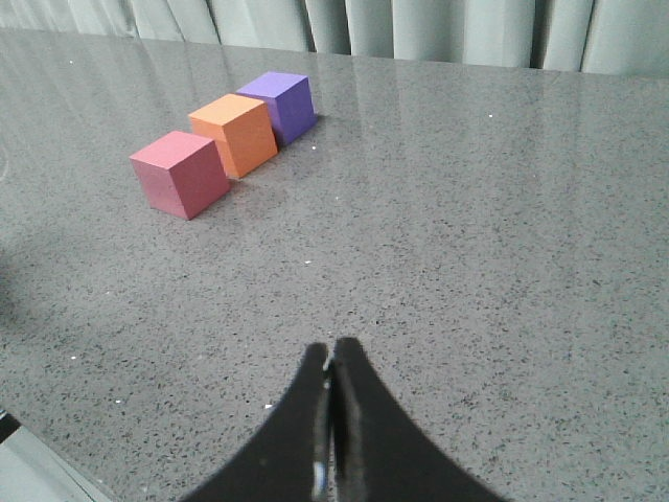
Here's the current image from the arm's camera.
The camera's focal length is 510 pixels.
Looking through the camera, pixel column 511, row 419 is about 28.8 centimeters away.
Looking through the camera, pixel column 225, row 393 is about 33.2 centimeters away.
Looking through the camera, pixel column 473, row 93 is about 62.3 centimeters away.
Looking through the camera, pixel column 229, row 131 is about 52.2 centimeters away.
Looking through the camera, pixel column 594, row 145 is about 49.3 centimeters away.
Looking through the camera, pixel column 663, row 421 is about 27.4 centimeters away.
